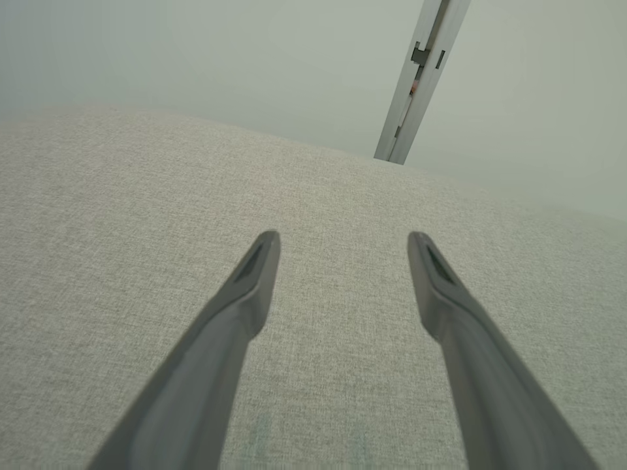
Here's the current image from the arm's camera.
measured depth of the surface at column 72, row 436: 141mm
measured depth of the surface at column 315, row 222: 277mm
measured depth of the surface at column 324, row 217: 285mm
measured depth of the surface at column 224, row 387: 68mm
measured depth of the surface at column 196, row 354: 67mm
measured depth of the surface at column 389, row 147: 709mm
